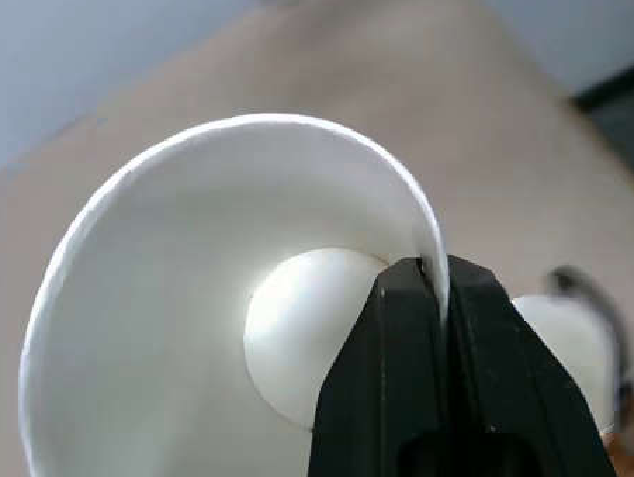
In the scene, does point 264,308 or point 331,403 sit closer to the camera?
point 331,403

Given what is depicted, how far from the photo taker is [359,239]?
0.434ft

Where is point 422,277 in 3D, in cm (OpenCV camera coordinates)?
(1.6, 0.6, 8.1)

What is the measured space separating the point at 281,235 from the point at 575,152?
11.56 inches

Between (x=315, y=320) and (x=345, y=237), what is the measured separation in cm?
2.3

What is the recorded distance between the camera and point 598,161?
0.346 metres

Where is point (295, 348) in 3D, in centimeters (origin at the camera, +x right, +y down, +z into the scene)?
(-0.5, 2.8, 14.1)

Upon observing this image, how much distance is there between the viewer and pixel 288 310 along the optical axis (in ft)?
0.469

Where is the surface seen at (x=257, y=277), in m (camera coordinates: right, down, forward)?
(-0.015, 0.010, 0.141)

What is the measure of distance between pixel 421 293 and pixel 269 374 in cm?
7.5

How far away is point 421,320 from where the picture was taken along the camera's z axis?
7.0 cm

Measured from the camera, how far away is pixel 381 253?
13.0 centimetres

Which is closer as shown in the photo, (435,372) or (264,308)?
(435,372)

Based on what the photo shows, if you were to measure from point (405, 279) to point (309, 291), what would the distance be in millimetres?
65

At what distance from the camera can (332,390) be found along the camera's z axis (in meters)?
0.066

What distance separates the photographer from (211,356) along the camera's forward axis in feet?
0.432

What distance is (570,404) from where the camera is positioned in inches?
2.37

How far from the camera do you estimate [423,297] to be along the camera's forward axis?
74 mm

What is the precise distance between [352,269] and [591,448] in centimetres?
8.6
